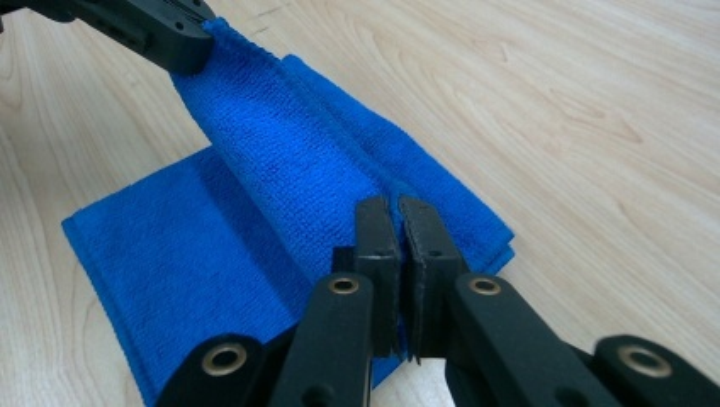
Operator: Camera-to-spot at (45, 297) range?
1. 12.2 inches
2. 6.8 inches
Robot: 2.
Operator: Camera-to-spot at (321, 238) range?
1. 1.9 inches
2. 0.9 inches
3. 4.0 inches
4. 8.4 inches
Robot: 3.
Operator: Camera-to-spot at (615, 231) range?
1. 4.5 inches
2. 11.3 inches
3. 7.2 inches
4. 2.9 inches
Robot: 3.
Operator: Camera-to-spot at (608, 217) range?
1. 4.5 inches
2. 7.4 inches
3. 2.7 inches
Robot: 2.
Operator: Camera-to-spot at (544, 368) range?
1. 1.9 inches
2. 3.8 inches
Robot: 1.
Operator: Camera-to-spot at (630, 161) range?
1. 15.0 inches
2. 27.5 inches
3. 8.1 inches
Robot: 3.
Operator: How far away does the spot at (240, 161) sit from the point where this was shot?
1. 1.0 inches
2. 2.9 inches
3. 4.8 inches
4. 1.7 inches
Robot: 3.
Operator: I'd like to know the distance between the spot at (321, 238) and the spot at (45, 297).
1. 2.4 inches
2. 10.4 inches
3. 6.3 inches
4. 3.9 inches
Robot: 3.
